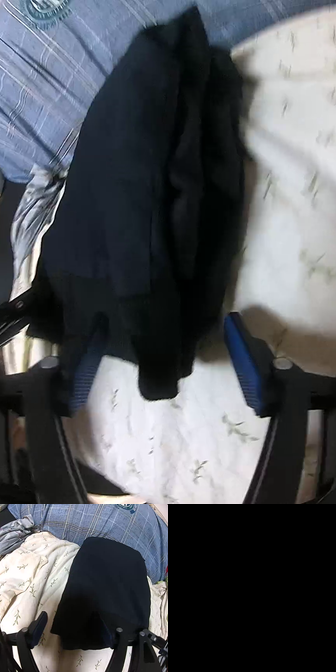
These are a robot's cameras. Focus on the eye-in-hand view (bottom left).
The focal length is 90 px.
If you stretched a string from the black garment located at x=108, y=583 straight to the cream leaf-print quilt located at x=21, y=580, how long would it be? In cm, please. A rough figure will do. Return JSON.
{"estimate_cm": 18}
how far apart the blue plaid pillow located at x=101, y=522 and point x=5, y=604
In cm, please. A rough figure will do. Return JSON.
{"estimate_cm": 40}
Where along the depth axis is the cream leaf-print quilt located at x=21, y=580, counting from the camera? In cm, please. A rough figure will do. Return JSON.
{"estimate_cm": 14}
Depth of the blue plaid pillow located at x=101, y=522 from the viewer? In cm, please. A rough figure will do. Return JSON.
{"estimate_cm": 27}
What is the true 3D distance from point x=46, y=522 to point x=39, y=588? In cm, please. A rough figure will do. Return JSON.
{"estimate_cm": 30}
